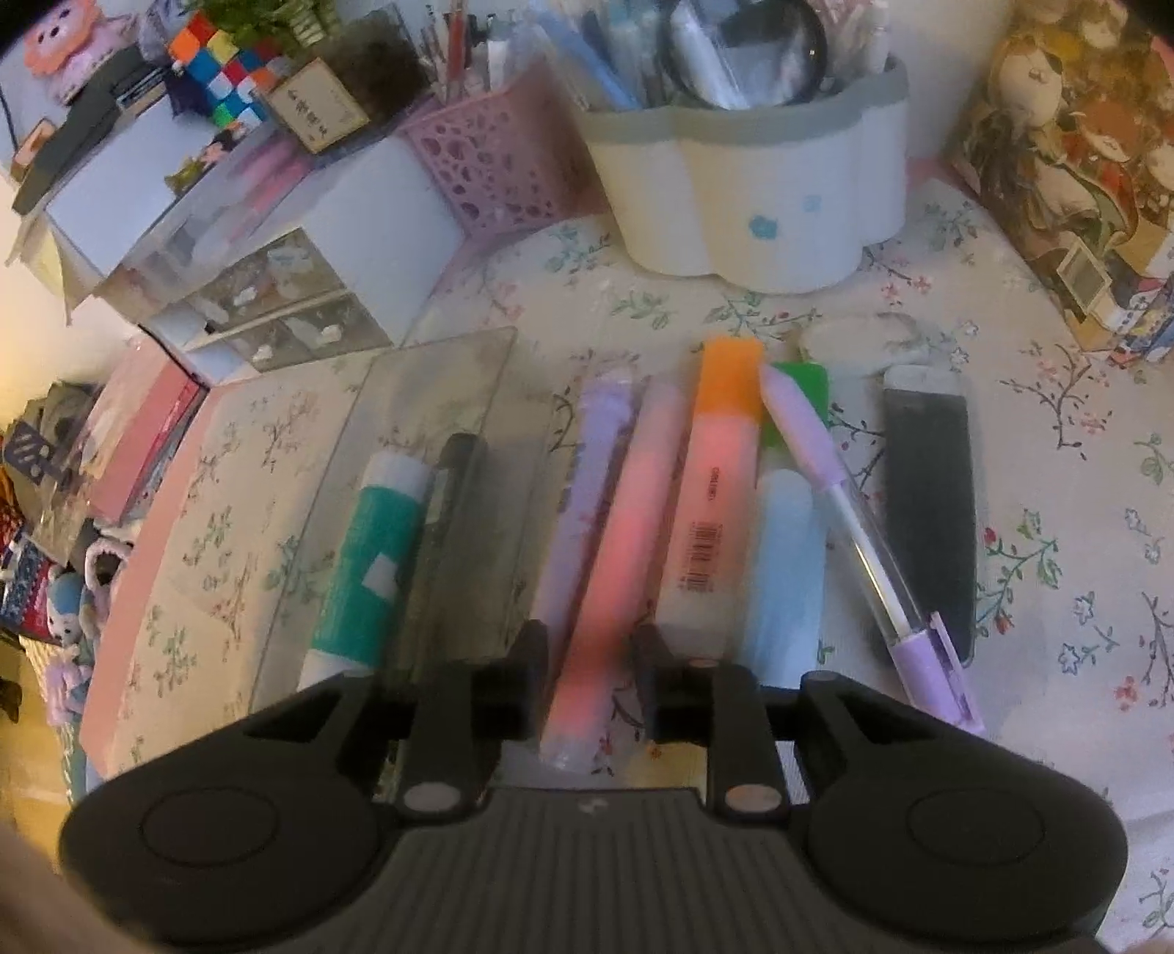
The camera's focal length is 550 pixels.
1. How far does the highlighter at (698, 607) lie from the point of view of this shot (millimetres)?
154 millimetres
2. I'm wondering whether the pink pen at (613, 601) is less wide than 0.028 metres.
yes
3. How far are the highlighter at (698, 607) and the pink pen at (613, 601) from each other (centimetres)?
2.5 centimetres
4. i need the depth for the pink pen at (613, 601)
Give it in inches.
6.4 inches
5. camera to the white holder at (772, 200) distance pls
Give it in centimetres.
17.1 centimetres
